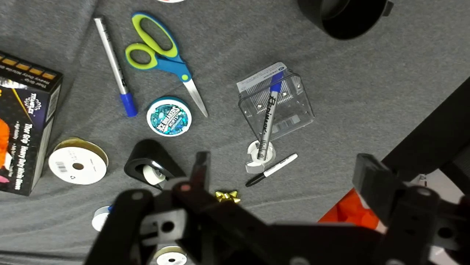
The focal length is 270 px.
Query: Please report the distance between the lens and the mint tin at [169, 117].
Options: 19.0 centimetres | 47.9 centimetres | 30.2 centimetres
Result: 47.9 centimetres
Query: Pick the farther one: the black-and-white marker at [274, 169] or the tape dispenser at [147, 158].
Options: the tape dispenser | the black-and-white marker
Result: the black-and-white marker
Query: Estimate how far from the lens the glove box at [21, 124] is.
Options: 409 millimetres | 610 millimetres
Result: 409 millimetres
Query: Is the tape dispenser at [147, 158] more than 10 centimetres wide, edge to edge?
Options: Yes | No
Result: No
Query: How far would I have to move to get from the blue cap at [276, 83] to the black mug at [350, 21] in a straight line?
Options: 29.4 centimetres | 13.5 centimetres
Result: 13.5 centimetres
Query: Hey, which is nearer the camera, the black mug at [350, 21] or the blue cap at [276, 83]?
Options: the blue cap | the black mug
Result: the black mug
